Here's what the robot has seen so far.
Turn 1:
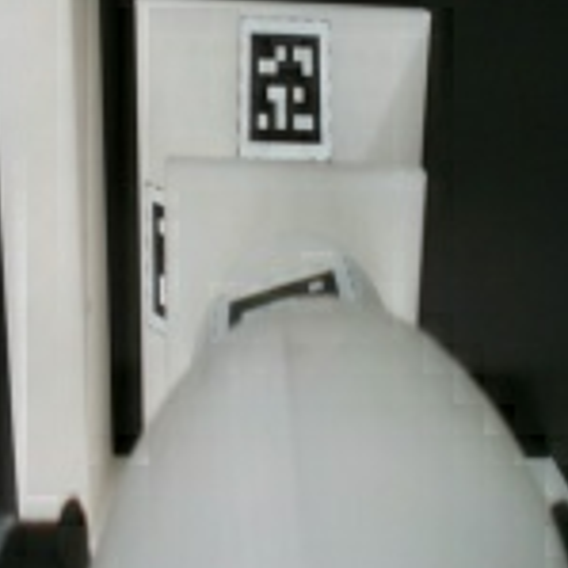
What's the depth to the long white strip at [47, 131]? Roughly 15.9 centimeters from the viewpoint.
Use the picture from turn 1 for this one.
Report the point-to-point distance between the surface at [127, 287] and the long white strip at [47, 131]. Looks like 4.7 centimeters.
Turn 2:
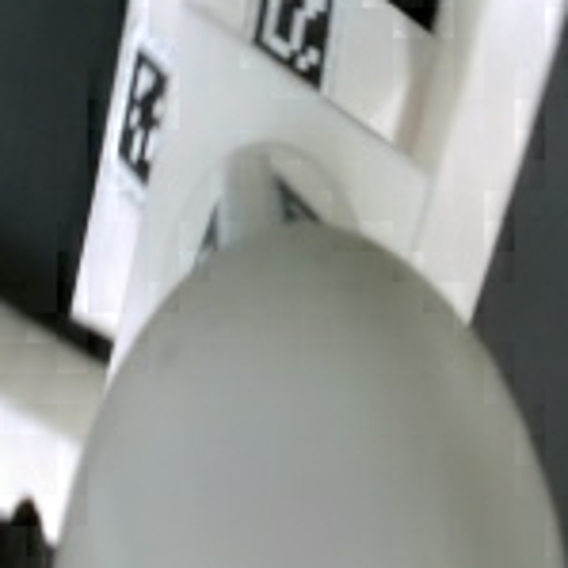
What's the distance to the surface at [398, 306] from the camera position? Roughly 6.6 centimeters from the viewpoint.
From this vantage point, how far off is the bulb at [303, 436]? Looks like 6.0 centimeters.
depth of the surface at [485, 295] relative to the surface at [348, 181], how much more Approximately 7.9 centimeters.
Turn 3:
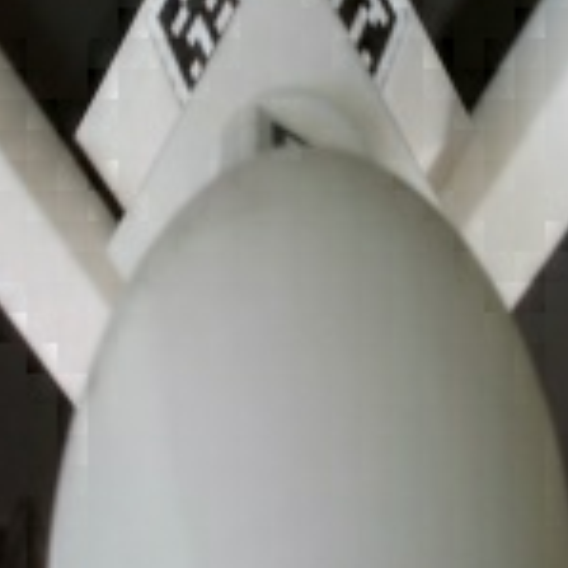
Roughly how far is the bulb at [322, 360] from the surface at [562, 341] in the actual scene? approx 18.0 centimeters
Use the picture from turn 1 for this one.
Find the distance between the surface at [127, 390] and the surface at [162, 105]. Around 6.0 centimeters, point to point.
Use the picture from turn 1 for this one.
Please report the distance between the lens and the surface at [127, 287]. Around 19.7 centimeters.
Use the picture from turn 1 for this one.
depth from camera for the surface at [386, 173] Looks like 13.0 centimeters.
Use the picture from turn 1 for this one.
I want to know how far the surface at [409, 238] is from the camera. 13.2 centimeters from the camera.
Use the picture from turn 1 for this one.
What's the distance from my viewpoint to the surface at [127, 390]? 20.3 centimeters from the camera.
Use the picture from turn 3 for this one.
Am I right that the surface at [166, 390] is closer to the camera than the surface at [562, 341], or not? yes
